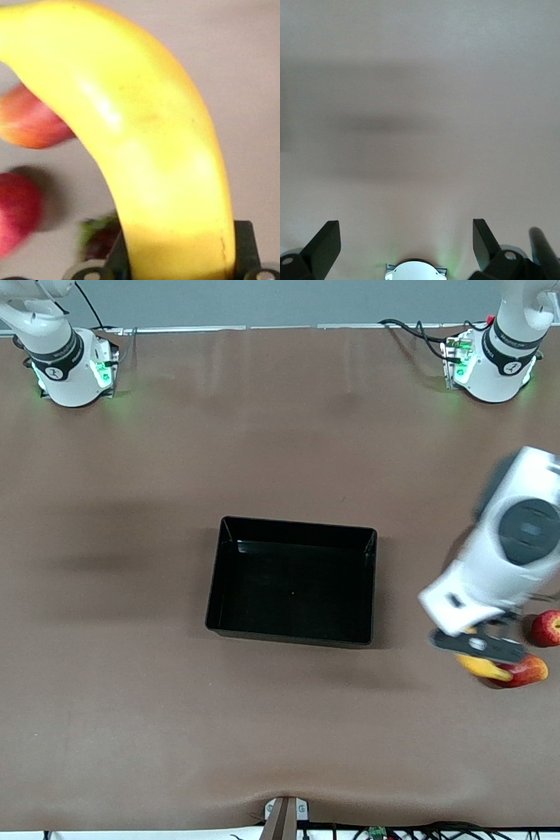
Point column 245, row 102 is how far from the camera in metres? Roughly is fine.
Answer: It's roughly 0.36 m from the lens.
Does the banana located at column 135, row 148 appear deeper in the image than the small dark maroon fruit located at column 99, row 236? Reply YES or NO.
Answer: NO
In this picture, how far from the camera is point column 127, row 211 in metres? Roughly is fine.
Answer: Looks like 0.14 m.
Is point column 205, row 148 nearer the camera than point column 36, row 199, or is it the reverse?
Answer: Should be point column 205, row 148.
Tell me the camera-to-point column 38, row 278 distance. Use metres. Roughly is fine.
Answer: Point column 38, row 278 sits about 0.47 m away.
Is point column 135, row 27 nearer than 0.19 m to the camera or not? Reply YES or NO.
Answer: YES
